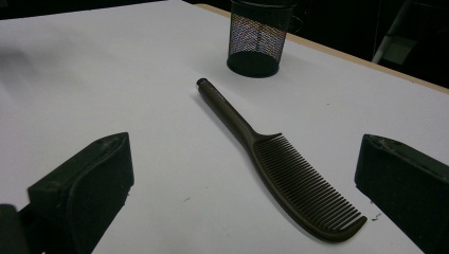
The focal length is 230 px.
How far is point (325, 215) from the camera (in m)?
0.17
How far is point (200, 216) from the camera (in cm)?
17.4
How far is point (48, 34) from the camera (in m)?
0.41
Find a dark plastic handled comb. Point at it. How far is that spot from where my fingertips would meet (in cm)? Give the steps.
Where the fingertips would meet: pixel (242, 140), depth ~ 11.2 cm
Dark plastic handled comb: pixel (286, 169), depth ~ 20.1 cm
Forward = object depth - fingertip depth = 20.1 - 11.2 = 8.9 cm
Right of the fingertips ~ 4.6 cm
Down from the fingertips ~ 3.1 cm
Total distance = sqrt(forward**2 + right**2 + down**2) = sqrt(8.9**2 + 4.6**2 + 3.1**2) = 10.5 cm
